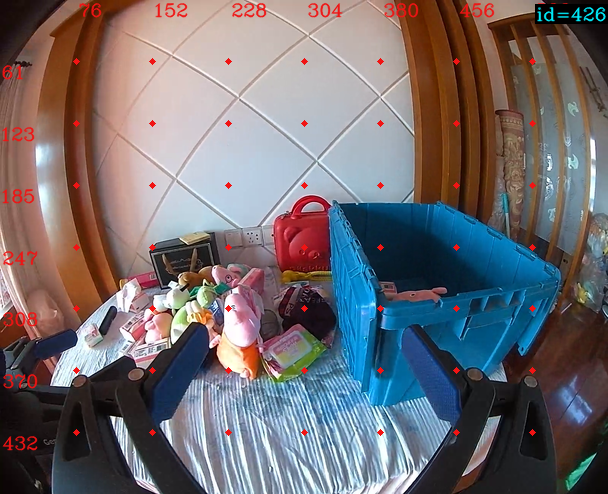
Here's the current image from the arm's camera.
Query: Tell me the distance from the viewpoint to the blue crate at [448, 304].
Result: 234 mm.
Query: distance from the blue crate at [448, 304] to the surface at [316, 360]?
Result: 372 mm.
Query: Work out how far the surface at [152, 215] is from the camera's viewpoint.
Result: 867 mm.
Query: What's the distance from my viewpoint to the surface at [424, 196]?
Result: 868 mm.
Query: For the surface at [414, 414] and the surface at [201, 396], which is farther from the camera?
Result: The surface at [201, 396].
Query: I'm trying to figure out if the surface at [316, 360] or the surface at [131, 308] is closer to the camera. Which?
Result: The surface at [316, 360].
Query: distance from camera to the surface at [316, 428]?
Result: 355 mm.
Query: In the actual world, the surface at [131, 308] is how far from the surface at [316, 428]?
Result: 749 mm.
